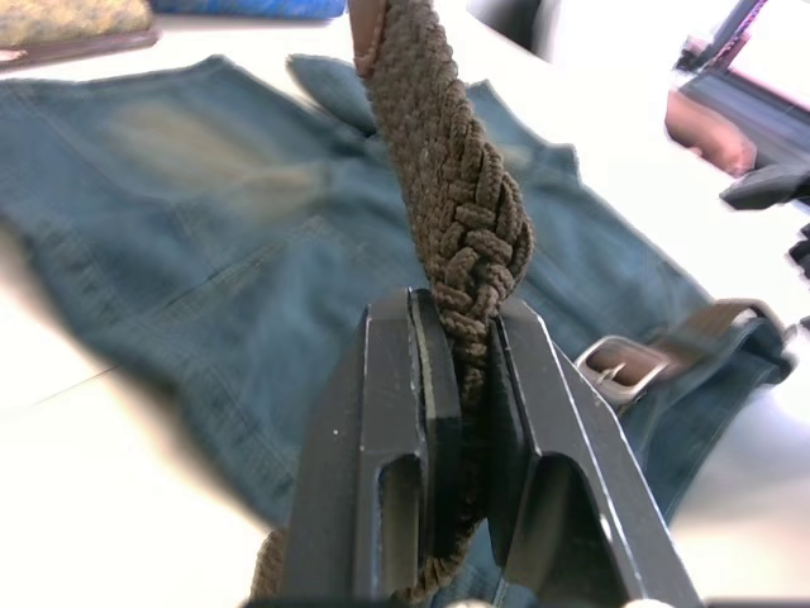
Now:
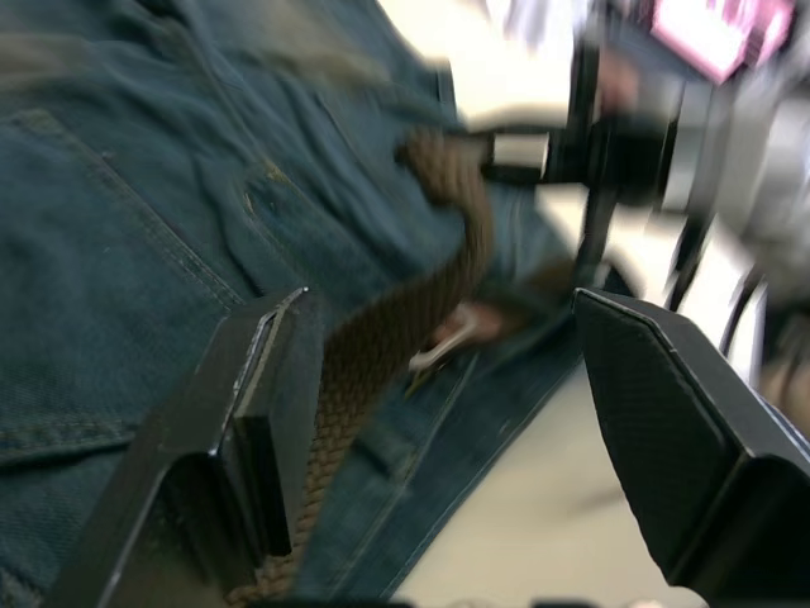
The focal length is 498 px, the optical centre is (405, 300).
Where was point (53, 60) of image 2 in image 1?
[314, 178]
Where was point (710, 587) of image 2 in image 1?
on the gripper
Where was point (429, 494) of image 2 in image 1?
hidden
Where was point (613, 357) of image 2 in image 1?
on the gripper
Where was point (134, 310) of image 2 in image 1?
hidden
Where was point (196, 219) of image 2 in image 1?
hidden
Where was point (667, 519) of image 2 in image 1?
on the gripper
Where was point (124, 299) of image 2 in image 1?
hidden
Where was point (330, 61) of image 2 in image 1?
hidden
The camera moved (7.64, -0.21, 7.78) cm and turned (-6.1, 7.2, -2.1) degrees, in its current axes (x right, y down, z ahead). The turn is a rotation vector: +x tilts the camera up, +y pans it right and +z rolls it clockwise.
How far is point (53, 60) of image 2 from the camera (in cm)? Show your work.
In image 1: (314, 178)
Lens distortion: small
Corrected for the turn = (314, 178) rotated by (6.1, -7.2, 2.1) degrees = (249, 110)
Disparity in x = 249 - 53 = 196 px
Pixels from centre = 249 - 405 = -156 px
Depth = (focal length × move right - pixels from centre × move ahead) / disparity = (498 × 7.64 - (-156) × 7.78) / 196 = (3804.72 - (-1213.68)) / 196 = 5018.4 / 196 = 25.6 cm
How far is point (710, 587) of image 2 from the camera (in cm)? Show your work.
In image 1: it moves with the camera, so can't triangulate
Estimated depth ≈ 6.4 cm
